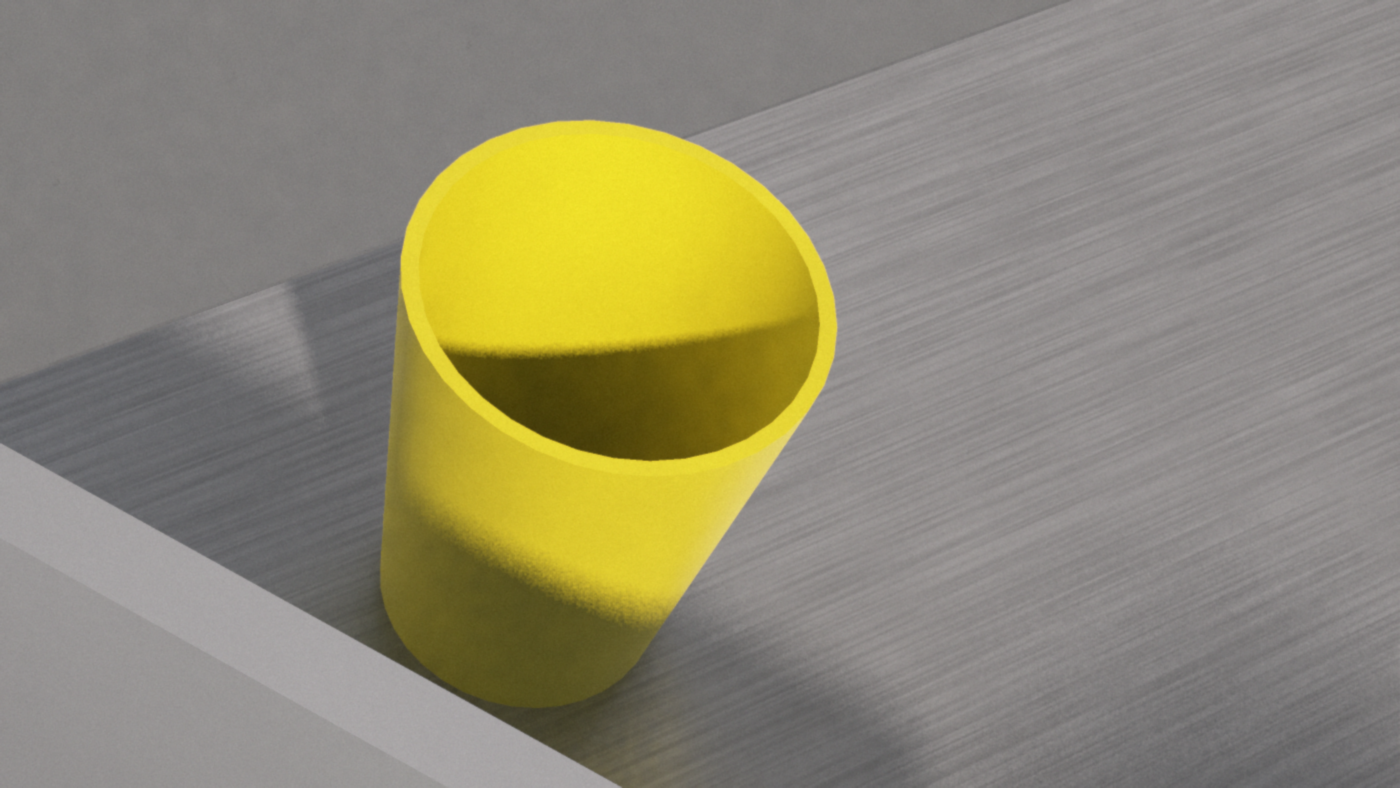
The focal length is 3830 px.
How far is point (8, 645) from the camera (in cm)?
50.8
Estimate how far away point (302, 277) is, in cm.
74.2
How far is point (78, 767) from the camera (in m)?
0.522
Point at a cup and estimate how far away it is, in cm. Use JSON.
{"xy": [593, 352], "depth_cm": 69.8}
